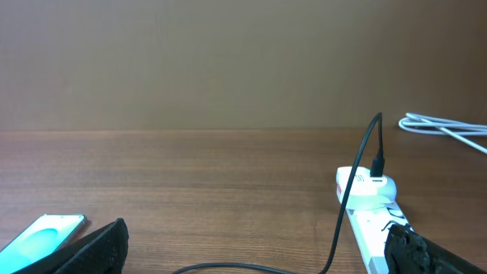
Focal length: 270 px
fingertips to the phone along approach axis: 18.9 cm.
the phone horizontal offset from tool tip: Left: 26.8 cm.
